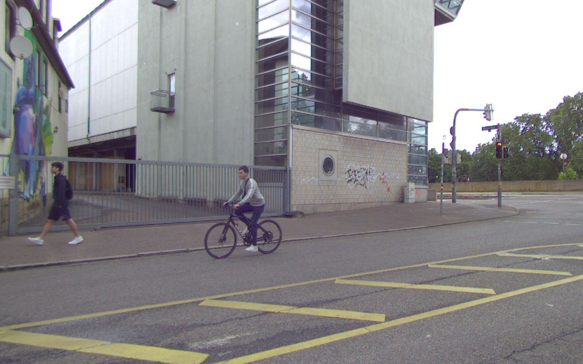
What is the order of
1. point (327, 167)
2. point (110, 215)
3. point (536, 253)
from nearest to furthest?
point (536, 253), point (110, 215), point (327, 167)

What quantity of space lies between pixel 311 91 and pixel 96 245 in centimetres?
1327

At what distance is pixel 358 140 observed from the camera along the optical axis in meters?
21.0

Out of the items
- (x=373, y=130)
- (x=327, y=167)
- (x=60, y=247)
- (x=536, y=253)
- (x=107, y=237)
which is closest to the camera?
(x=536, y=253)

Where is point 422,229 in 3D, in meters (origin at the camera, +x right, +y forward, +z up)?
(3.84, 12.23, -1.34)

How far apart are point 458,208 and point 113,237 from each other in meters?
14.4

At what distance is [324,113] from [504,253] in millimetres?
12238

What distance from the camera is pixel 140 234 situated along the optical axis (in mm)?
10830

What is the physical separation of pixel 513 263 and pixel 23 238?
1045 centimetres

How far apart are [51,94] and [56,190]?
12277 millimetres

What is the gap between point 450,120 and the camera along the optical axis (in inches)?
1033

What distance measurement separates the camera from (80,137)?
39.8 metres

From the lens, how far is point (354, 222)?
14215mm

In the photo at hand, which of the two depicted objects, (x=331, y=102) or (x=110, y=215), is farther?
(x=331, y=102)

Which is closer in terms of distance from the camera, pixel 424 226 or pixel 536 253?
pixel 536 253

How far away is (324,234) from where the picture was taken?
1176 cm

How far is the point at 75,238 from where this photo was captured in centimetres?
978

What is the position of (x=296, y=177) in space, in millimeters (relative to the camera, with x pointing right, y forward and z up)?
(252, 17962, 203)

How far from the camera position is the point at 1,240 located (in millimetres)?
9317

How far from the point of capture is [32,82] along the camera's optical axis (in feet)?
50.4

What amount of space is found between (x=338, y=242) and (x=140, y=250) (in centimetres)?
446

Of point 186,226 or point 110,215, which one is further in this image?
point 110,215

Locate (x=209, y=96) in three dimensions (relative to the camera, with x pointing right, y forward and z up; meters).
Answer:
(-4.19, 21.31, 4.20)
